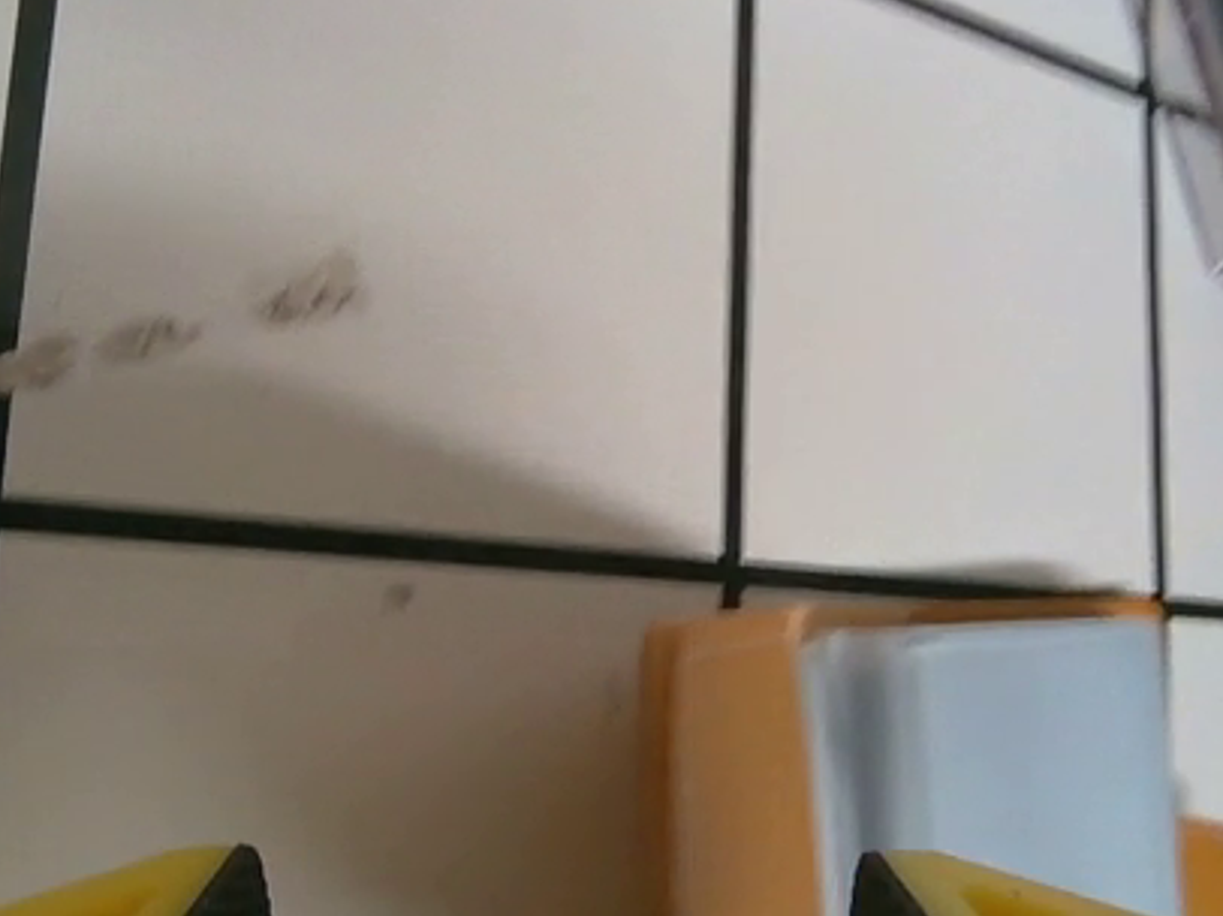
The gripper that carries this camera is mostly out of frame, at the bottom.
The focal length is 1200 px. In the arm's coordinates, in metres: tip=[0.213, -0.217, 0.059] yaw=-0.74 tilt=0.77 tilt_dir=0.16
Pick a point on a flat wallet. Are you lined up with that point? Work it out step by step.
Flat wallet: pixel (721, 899)
Where the gripper would land if lowered vertically: (321, 807)
Offset right in the image ≈ 0.050 m
Offset up in the image ≈ -0.015 m
Image right, in the arm's axes = (cos(yaw), sin(yaw)) = (cos(-0.74), sin(-0.74)) = (0.738, -0.674)
Image up, in the arm's axes = (-sin(yaw), cos(yaw)) = (0.674, 0.738)
Move = offset right × image right + offset up × image up = 0.050 × (0.738, -0.674) + (-0.015) × (0.674, 0.738) = (0.027, -0.045) m
Target = tip + move = (0.213, -0.217) + (0.027, -0.045) = (0.240, -0.262) m
Length of the move = √(0.027² + (-0.045)²) = 0.052 m
Lined up (within 0.02 m)? 0.052 ≥ 0.02, so no
